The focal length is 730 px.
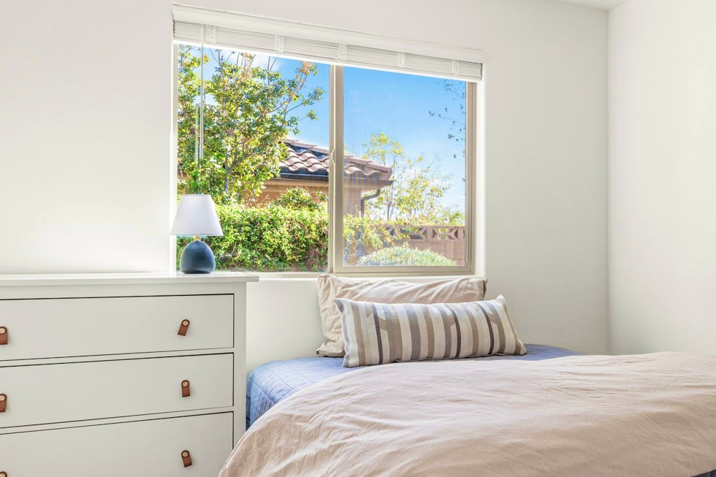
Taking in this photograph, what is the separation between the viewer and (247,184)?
143 inches

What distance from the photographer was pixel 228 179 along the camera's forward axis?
362 cm

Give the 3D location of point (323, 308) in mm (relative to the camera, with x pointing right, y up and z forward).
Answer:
(-136, -317, 3408)

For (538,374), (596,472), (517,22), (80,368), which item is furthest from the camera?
(517,22)

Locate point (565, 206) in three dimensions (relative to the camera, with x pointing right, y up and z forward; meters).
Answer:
(1.16, 0.18, 3.96)

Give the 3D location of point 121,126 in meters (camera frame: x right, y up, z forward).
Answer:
(-0.94, 0.46, 3.33)

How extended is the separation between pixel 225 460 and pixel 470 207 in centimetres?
183

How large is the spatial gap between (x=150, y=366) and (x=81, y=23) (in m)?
1.46

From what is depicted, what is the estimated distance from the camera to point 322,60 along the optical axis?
11.9 feet

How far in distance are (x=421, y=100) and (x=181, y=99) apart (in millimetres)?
1164

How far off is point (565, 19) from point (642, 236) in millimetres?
1296

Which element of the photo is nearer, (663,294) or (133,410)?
(133,410)

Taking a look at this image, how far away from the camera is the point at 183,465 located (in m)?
2.81

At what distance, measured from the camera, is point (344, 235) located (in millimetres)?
3744

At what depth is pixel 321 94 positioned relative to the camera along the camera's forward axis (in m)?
3.74

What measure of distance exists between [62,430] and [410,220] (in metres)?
1.86

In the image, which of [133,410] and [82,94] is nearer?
[133,410]

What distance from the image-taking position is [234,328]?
9.46 feet

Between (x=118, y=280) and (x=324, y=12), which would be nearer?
(x=118, y=280)

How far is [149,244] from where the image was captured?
11.0 feet

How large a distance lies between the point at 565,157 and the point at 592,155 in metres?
0.18

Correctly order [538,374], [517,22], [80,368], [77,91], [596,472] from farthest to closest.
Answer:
[517,22] → [77,91] → [80,368] → [538,374] → [596,472]

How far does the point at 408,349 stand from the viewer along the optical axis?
301 cm
